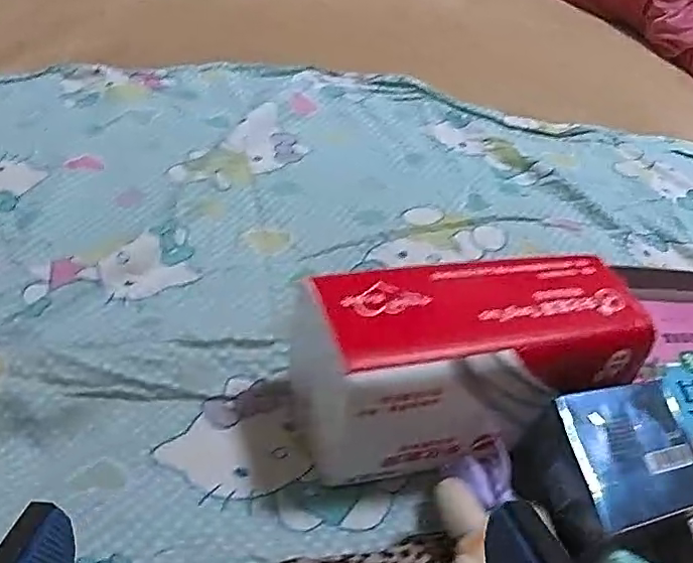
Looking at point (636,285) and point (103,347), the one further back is point (636,285).
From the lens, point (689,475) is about 26.0 cm away.
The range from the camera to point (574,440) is 26.4 cm.
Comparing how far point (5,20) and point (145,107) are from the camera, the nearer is point (145,107).
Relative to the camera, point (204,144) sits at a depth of 49.0 cm.
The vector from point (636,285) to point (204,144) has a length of 35.5 cm.
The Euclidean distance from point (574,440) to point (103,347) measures 24.9 cm.
